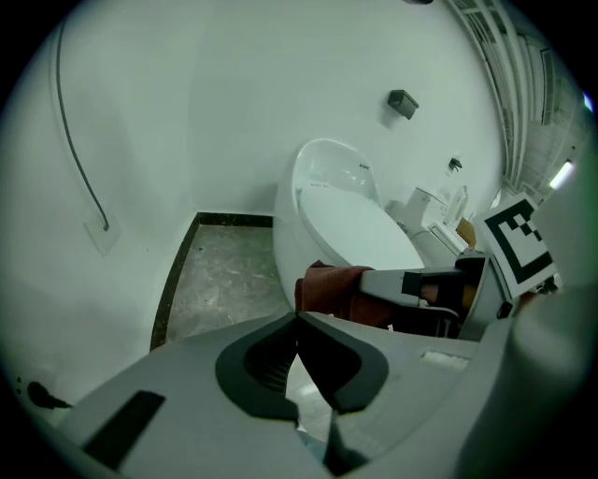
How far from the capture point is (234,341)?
6.2 centimetres

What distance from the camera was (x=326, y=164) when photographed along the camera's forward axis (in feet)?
1.624

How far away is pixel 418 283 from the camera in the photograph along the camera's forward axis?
0.092 metres

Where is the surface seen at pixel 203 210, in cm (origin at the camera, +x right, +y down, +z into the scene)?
(-59.2, -19.4, 77.6)

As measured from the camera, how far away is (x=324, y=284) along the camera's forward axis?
0.516ft

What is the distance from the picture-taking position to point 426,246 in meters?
0.823

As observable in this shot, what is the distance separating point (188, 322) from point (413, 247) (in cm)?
80.1

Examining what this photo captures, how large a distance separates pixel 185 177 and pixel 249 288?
2.164 ft

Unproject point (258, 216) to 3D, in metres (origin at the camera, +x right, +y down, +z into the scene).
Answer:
(-0.261, -0.162, 0.902)

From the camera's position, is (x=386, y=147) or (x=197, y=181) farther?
(x=386, y=147)

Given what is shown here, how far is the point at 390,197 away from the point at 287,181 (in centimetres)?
105.8

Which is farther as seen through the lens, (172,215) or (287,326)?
(172,215)

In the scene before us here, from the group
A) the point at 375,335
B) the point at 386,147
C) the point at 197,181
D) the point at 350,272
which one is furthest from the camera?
the point at 386,147

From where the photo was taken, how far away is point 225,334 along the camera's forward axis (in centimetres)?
6.8

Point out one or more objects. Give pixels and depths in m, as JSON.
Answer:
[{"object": "cloth", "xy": [332, 291], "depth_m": 0.155}, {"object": "bowl", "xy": [341, 220], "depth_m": 0.330}]

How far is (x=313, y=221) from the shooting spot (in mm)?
309

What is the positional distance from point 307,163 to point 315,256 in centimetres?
35.0

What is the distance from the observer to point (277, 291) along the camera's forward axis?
24.60 inches
